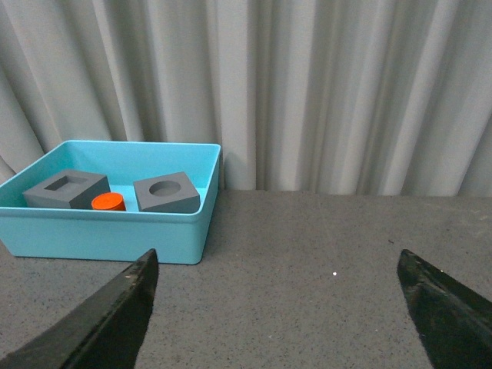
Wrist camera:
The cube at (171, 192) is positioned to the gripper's left.
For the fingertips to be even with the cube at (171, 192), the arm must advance 0.361 metres.
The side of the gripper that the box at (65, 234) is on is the left.
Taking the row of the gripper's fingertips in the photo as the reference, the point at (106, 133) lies above it.
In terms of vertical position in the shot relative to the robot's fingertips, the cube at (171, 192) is further up.
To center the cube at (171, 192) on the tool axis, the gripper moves 0.133 metres left and 0.192 metres down.
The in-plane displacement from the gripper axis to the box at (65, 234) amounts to 0.269 metres left and 0.207 metres down.
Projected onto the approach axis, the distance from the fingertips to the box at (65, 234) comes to 0.269 metres.
